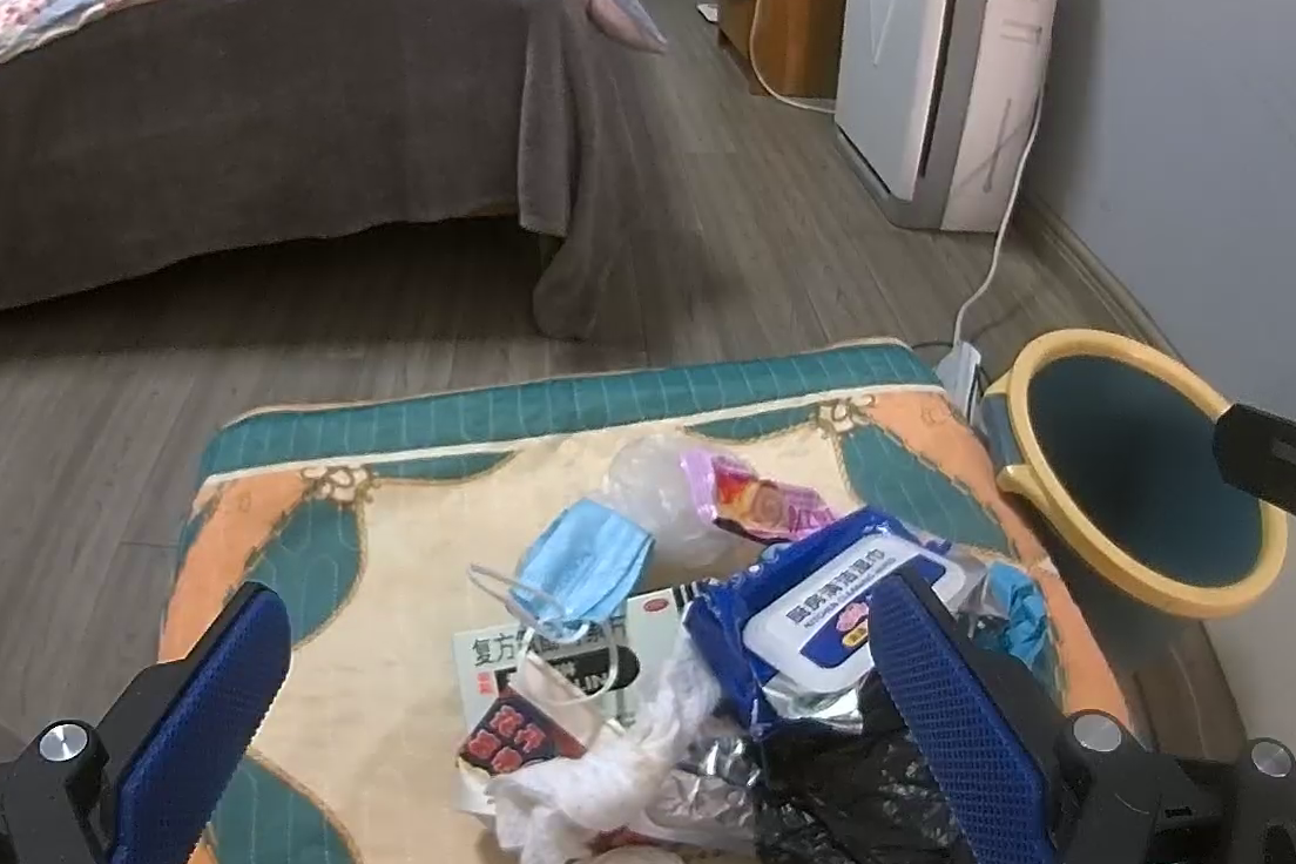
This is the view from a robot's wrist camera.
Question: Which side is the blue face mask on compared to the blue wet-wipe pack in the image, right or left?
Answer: left

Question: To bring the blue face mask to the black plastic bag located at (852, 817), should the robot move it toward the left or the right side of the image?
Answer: right

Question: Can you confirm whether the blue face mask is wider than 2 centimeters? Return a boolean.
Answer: true

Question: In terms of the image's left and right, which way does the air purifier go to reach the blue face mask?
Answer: left

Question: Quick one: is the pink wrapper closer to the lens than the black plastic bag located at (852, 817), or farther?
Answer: farther

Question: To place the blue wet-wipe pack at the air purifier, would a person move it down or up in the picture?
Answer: up

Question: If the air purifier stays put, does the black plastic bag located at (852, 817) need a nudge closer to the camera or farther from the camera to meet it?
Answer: farther

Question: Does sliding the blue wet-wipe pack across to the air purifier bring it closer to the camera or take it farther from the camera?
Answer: farther

